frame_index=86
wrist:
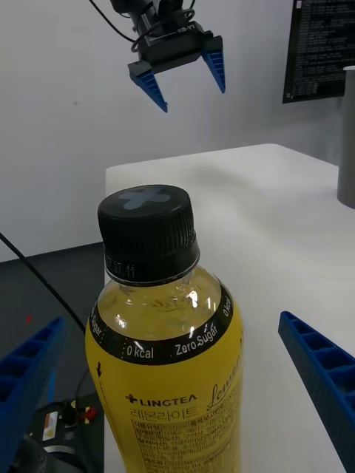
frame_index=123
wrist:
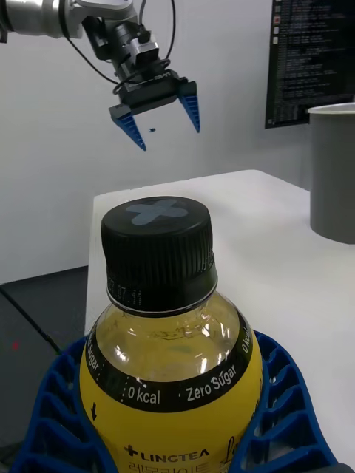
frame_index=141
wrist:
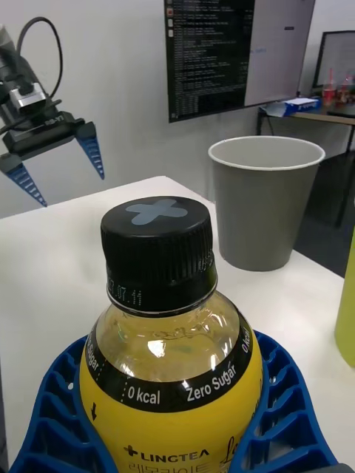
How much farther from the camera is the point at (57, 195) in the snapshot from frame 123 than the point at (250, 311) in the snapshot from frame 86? 1407 millimetres
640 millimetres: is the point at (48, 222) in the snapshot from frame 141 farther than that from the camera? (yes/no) yes
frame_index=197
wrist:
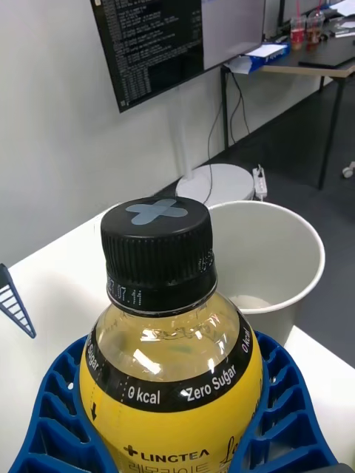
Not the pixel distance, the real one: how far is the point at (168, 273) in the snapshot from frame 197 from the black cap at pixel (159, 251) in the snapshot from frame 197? approximately 8 millimetres
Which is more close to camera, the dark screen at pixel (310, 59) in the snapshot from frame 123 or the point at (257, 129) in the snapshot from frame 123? the dark screen at pixel (310, 59) in the snapshot from frame 123
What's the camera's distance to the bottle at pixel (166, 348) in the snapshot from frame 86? approximately 90 millimetres
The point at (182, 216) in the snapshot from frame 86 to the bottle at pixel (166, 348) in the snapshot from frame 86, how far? approximately 41 millimetres
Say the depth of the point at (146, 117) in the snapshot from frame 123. approximately 1706 millimetres
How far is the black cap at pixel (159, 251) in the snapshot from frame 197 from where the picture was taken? approximately 86 millimetres
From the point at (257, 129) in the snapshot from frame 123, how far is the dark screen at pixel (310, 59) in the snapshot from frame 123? approximately 506 millimetres
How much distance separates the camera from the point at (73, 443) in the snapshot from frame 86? approximately 711 millimetres
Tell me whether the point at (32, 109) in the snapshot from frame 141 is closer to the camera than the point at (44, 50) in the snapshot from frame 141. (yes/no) yes
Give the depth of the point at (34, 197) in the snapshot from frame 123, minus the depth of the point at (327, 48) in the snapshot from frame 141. -489 millimetres
